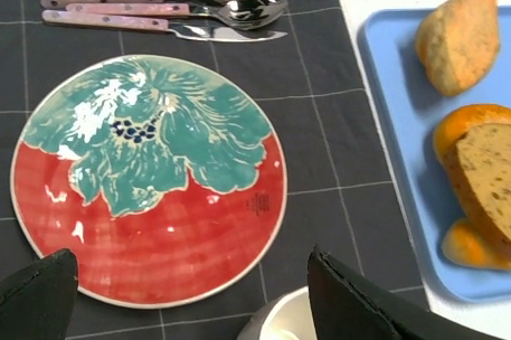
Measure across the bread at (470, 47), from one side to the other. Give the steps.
Real size ≈ 7.9 cm
Edge pixels: (442, 3), (487, 73)
Size in pixels = √((487 − 442)² + (73 − 3)²) = 83 px
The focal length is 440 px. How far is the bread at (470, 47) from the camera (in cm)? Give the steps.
Depth = focal length × real size ÷ size in pixels = 440 × 7.9 ÷ 83 = 41.9 cm
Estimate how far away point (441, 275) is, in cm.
37.9
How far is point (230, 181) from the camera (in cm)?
37.1
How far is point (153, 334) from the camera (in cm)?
33.2
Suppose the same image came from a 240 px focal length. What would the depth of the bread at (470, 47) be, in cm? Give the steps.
Depth = focal length × real size ÷ size in pixels = 240 × 7.9 ÷ 83 = 22.8 cm
